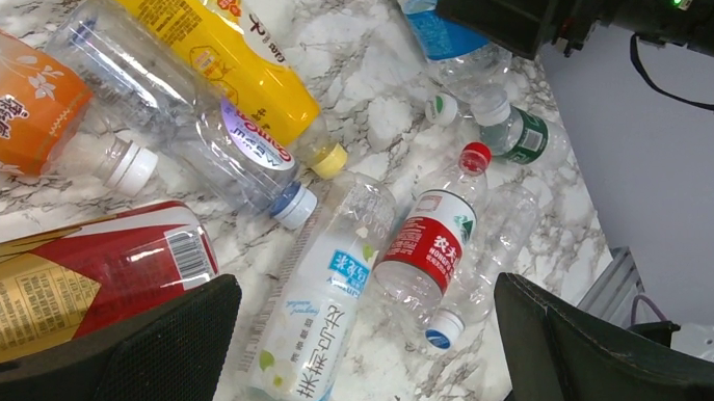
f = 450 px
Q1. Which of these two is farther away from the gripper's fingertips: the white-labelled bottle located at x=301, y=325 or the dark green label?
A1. the dark green label

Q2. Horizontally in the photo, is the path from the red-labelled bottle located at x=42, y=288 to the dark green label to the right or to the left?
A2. right

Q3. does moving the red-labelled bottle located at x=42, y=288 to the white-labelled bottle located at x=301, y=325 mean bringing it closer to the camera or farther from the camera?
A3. farther

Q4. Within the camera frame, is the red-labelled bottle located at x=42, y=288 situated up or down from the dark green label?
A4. down

